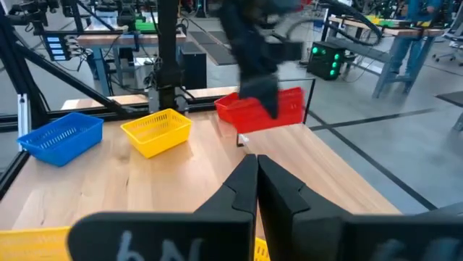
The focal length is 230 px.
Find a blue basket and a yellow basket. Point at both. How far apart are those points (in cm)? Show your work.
Blue basket: pixel (53, 149), depth: about 52.6 cm
Yellow basket: pixel (164, 122), depth: about 68.1 cm
Gap in the image plane: about 21.9 cm
Depth gap = 68.1 - 52.6 = 15.5 cm
Distance = sqrt(gap in the image plane^2 + depth gap^2) = sqrt(21.9^2 + 15.5^2) = 26.8 cm
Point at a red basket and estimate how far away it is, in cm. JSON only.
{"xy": [249, 113], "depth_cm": 45.9}
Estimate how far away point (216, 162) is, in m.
0.585
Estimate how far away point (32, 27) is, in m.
1.841
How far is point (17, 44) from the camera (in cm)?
58.3
